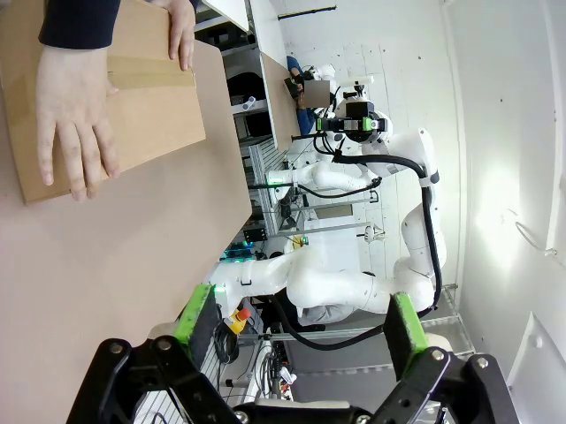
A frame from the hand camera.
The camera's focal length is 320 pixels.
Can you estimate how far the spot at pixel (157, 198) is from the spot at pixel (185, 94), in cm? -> Approximately 20.5 cm
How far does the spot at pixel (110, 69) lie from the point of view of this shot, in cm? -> Approximately 32.8 cm
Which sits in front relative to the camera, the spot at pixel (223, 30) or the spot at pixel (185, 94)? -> The spot at pixel (185, 94)
